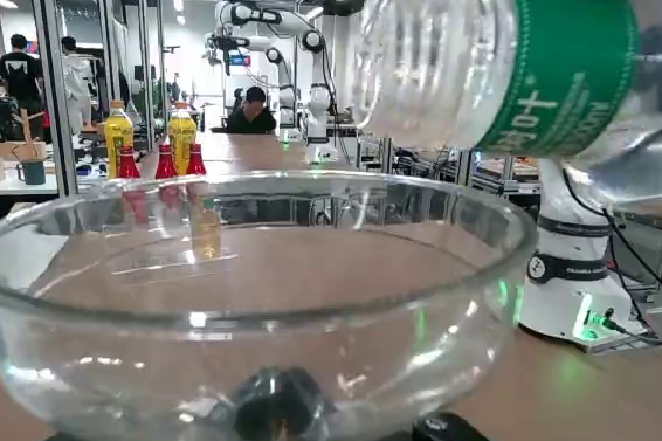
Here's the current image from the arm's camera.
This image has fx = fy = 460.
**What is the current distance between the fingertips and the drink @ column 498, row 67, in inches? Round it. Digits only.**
5

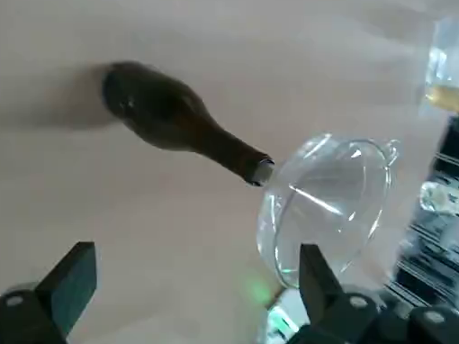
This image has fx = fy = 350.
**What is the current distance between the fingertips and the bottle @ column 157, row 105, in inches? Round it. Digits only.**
10

